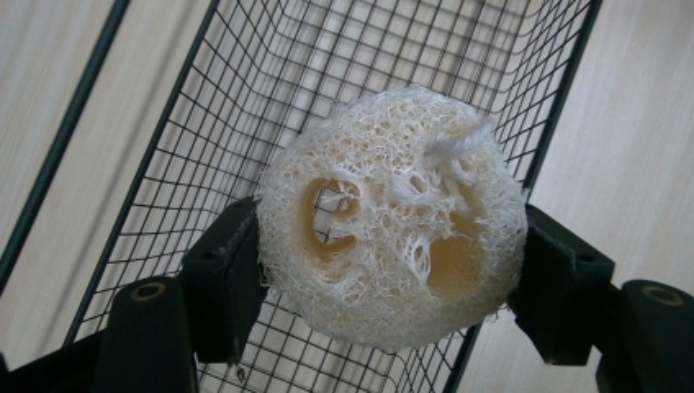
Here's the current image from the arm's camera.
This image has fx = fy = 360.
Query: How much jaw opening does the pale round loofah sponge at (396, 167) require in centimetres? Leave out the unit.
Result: 6.0
